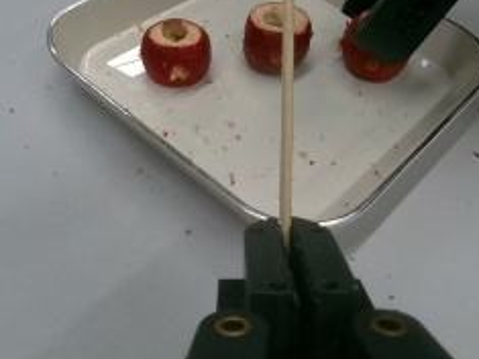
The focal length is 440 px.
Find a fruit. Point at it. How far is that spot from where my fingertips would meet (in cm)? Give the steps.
Where the fingertips would meet: pixel (274, 260), depth ≈ 11.4 cm
Fruit: pixel (176, 52), depth ≈ 17.5 cm
Forward = object depth − fingertip depth = 17.5 − 11.4 = 6.1 cm
Right of the fingertips ≈ -3.4 cm
Down from the fingertips ≈ -7.8 cm
Straight-line distance = √(forward² + right² + down²) = √(6.1² + (-3.4)² + (-7.8)²) = 10.5 cm
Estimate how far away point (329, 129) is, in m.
0.182
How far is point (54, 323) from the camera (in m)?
0.132
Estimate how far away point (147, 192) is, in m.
0.161
